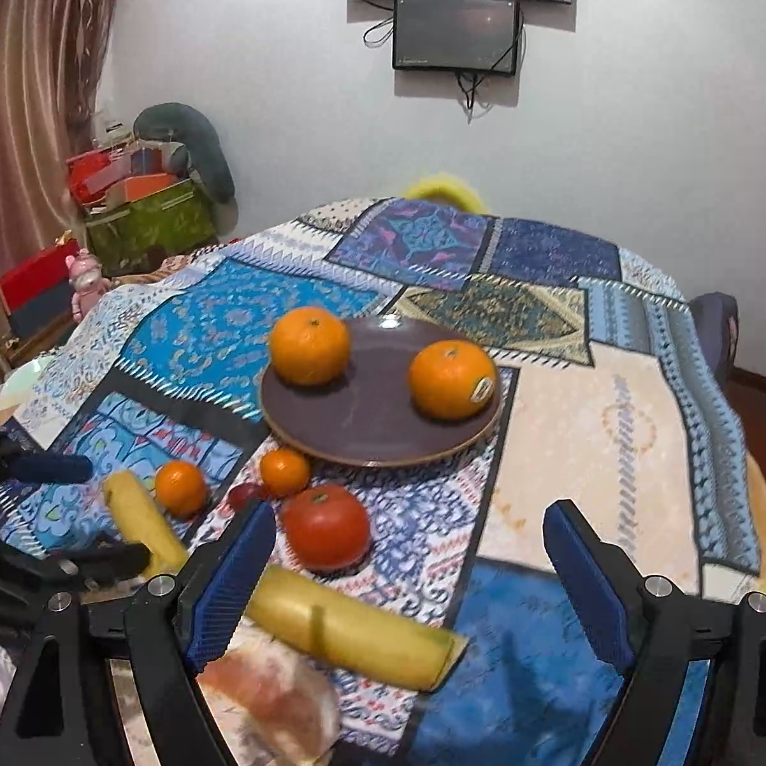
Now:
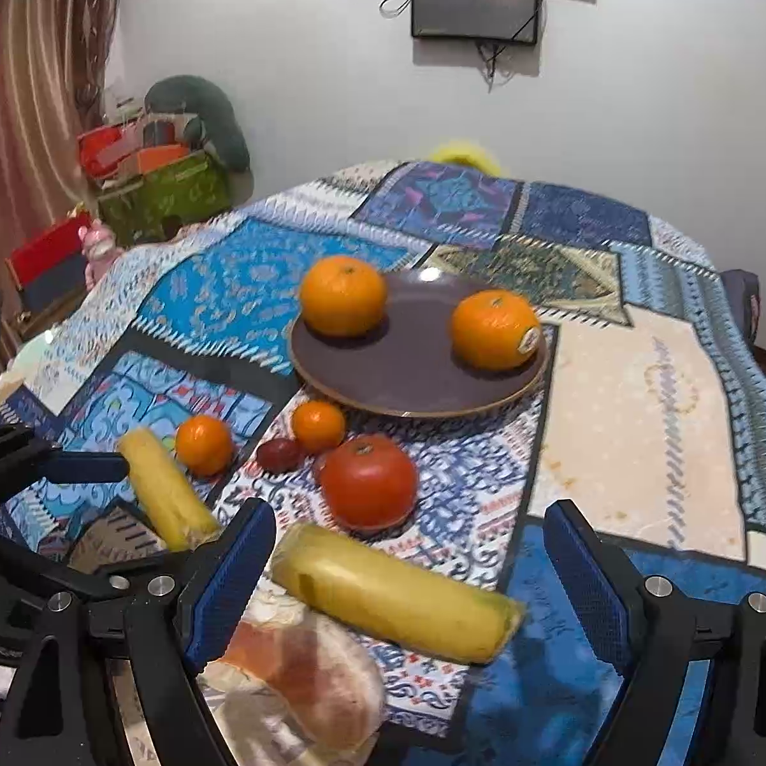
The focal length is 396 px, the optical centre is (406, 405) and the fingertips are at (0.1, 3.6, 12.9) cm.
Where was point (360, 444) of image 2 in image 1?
[318, 492]
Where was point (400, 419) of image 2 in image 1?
[358, 466]
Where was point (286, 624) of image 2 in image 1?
[252, 651]
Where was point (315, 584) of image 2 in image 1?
[277, 617]
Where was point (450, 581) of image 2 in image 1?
[400, 616]
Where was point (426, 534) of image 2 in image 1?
[379, 573]
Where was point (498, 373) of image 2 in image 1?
[453, 420]
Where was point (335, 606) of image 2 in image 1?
[295, 636]
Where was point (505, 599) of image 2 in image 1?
[450, 634]
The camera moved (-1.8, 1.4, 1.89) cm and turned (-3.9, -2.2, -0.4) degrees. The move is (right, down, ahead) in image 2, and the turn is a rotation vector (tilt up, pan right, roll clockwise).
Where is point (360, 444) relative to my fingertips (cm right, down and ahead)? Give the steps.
Same point in image 1: (318, 492)
Lens distortion: too large to triangulate
Depth ≈ 19.5 cm
Right of the camera = (x − centre x) × depth ÷ focal length = (360 − 406) × 19.5 ÷ 396 = -2.3 cm
Down from the camera = (y − centre y) × depth ÷ focal length = (444 − 405) × 19.5 ÷ 396 = 1.9 cm
Offset = (right, down, depth) − fingertips = (-2.3, 1.9, 19.5) − (0.1, 3.6, 12.9) = (-2.4, -1.7, 6.6) cm
Between the fingers? no
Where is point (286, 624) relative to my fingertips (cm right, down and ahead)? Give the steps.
Same point in image 1: (252, 651)
Lens distortion: too large to triangulate
Depth ≈ 14.4 cm
Right of the camera ≈ -5.1 cm
Down from the camera ≈ 9.3 cm
Offset = (right, down, depth) − fingertips = (-5.1, 9.3, 14.4) − (0.1, 3.6, 12.9) = (-5.2, 5.7, 1.5) cm
Between the fingers? no
